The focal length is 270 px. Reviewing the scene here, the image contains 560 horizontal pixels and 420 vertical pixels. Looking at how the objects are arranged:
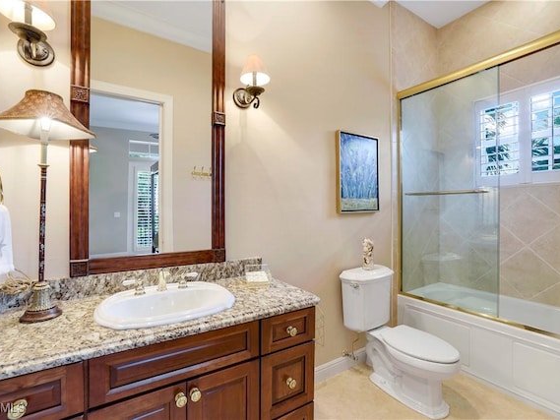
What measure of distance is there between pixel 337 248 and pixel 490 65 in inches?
69.7

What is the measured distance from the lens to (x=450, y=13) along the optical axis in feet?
9.15

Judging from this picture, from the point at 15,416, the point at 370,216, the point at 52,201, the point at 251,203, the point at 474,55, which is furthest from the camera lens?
the point at 474,55

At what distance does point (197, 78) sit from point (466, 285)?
2.80m

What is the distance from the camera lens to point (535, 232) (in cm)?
236

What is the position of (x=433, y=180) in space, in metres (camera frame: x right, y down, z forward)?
(1.49, -0.29, 2.69)

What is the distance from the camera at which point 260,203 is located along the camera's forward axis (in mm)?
1741

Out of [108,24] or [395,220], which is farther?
[395,220]

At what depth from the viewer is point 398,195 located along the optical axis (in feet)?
8.39

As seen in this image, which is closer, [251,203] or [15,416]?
[15,416]

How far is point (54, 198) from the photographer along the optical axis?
3.88ft

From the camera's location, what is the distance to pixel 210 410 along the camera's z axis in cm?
99

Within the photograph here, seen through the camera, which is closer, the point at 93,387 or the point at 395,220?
the point at 93,387

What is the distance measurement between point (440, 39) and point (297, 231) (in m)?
2.81

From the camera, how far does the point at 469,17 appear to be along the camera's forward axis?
2785mm

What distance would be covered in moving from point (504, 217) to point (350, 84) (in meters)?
1.86

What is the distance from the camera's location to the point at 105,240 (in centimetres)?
129

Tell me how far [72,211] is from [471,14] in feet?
12.4

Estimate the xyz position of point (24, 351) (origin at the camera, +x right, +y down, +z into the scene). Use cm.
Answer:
(-74, 41, 76)

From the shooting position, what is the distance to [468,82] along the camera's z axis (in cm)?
228

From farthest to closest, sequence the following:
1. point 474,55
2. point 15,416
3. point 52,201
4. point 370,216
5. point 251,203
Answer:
point 474,55 → point 370,216 → point 251,203 → point 52,201 → point 15,416

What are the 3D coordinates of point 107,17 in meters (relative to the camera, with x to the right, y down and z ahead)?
(-0.84, -0.94, 1.30)

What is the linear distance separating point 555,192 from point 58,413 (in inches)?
130
